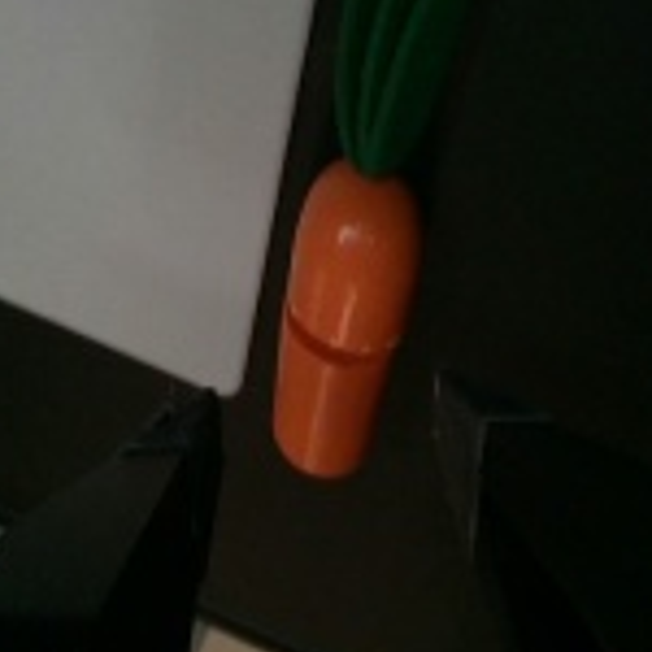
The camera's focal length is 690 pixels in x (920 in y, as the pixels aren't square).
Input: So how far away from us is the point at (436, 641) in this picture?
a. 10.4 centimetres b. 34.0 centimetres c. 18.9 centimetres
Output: b. 34.0 centimetres
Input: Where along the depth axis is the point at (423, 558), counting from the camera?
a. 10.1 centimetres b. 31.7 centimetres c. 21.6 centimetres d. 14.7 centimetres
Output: b. 31.7 centimetres
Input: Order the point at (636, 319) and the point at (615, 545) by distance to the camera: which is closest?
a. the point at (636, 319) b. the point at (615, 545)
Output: b. the point at (615, 545)
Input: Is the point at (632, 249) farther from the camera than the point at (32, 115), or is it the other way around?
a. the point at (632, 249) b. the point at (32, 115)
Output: b. the point at (32, 115)
